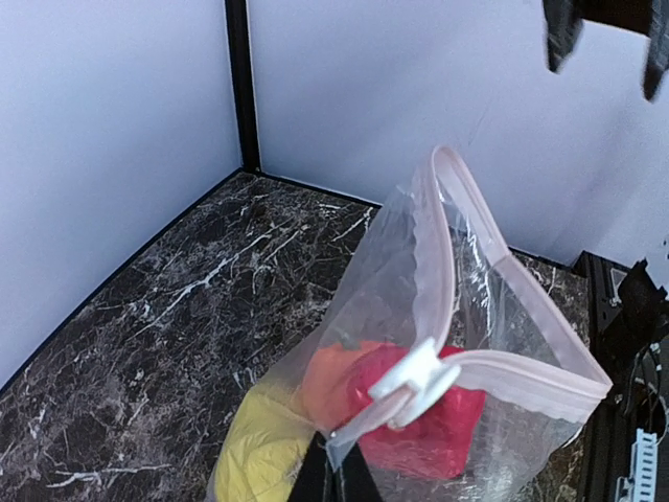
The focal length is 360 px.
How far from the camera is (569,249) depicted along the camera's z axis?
571 mm

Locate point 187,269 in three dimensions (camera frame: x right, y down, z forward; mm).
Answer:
(-213, 26, 525)

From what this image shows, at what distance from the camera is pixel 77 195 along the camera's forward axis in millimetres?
437

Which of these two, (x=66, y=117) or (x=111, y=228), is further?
(x=111, y=228)

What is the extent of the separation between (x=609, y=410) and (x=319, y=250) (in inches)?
19.16

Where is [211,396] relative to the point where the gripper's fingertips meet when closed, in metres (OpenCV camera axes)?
(-0.134, 0.111, 0.283)

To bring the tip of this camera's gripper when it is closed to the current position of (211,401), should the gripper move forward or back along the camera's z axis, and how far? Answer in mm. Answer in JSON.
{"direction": "forward", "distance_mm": 280}

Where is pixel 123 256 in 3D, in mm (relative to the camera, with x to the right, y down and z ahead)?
(-347, 7, 551)

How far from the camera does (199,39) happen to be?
1.762ft

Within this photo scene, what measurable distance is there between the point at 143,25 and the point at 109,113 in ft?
0.492

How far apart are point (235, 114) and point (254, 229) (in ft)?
0.929

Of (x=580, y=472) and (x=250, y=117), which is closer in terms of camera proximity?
(x=580, y=472)

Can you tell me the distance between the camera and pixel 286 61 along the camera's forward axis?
0.606m

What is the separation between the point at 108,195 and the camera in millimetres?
489

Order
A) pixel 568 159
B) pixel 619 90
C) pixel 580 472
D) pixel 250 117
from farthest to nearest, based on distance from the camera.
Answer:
pixel 250 117
pixel 568 159
pixel 619 90
pixel 580 472

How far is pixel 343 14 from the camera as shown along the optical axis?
1.656 ft

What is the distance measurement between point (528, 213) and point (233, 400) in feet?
1.861

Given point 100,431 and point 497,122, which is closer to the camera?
point 100,431

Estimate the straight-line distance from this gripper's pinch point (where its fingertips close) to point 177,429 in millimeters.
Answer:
334

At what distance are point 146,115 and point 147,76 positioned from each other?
0.212ft

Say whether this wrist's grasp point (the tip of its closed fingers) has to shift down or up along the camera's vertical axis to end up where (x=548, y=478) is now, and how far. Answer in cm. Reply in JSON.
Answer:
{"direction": "down", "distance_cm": 19.3}

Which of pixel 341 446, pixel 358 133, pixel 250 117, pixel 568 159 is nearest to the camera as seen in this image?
pixel 341 446

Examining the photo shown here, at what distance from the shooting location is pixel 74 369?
38.4 centimetres

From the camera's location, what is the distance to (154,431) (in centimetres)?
33.8

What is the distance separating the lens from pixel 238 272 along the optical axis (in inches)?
20.48

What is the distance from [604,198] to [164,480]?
0.753 meters

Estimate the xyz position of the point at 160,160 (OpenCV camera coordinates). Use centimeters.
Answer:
(-28.8, -16.0, 56.7)
